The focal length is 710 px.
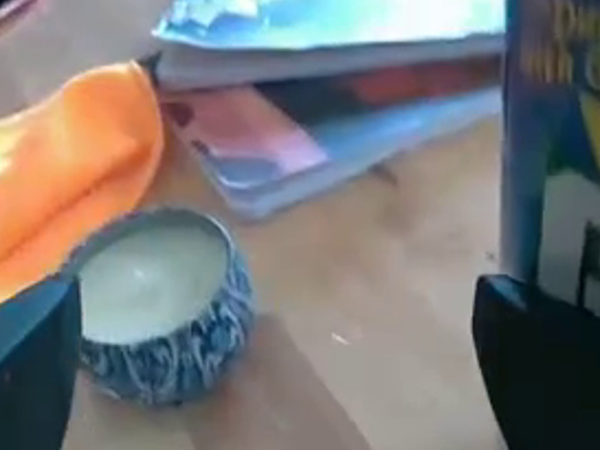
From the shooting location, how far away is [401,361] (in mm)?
221

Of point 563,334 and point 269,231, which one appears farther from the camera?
point 269,231

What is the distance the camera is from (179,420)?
0.713 feet

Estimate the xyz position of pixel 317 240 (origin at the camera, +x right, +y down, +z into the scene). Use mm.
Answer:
(6, 5, 264)

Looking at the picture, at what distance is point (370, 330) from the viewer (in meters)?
0.231

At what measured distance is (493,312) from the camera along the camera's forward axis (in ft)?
0.342

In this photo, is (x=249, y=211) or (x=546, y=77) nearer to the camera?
(x=546, y=77)

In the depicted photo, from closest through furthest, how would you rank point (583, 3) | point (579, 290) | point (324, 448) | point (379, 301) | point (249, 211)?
point (583, 3) < point (579, 290) < point (324, 448) < point (379, 301) < point (249, 211)

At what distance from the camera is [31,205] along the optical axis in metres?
0.288

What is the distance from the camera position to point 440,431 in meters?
0.202

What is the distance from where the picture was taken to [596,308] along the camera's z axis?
9.3cm

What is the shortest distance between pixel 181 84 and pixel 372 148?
10.8 cm

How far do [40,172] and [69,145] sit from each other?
1.7cm

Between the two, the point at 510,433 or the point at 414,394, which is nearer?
the point at 510,433

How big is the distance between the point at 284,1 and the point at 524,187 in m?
0.308

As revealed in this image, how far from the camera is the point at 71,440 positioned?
21.7 centimetres

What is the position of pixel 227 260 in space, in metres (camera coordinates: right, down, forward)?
(-0.023, 0.011, 0.219)

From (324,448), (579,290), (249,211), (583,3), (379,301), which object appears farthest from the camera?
(249,211)

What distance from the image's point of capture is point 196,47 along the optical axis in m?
0.343

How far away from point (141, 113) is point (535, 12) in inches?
9.91

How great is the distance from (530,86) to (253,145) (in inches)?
8.79

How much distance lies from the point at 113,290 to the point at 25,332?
142 millimetres

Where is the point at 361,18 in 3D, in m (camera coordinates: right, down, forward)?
(0.030, -0.101, 0.349)
